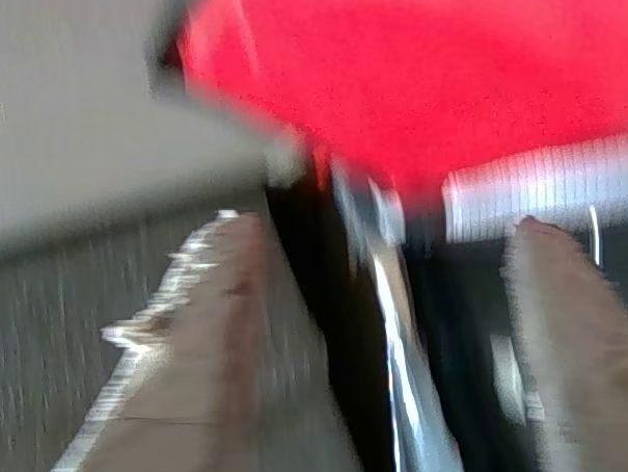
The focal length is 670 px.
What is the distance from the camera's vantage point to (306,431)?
0.746 m

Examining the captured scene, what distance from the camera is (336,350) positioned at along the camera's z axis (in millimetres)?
780

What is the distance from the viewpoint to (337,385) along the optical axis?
77.5 cm

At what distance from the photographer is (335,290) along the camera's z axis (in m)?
0.773

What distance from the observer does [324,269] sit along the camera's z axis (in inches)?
31.63

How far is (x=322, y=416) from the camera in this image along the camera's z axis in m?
0.753

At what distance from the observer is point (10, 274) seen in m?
0.658
